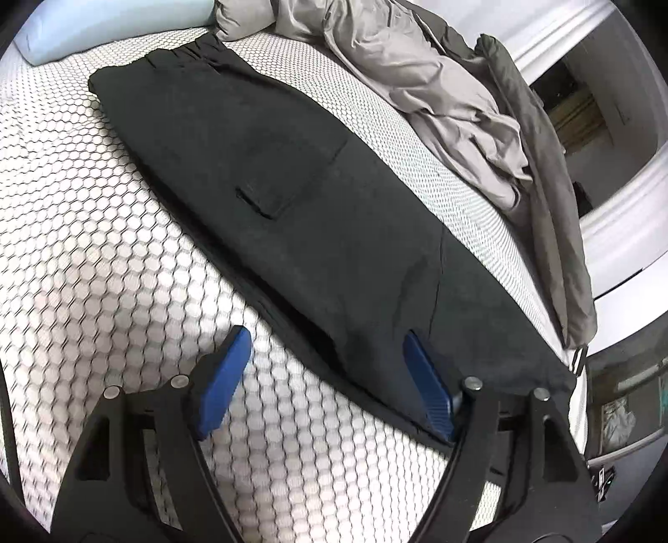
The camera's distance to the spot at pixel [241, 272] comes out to 129 mm.
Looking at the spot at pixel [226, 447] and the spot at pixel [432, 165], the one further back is the spot at pixel [432, 165].
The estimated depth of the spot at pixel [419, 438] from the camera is 142 mm.
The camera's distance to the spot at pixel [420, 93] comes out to 401 mm.
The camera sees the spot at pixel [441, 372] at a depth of 79 mm.
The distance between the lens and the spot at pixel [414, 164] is 377 mm.
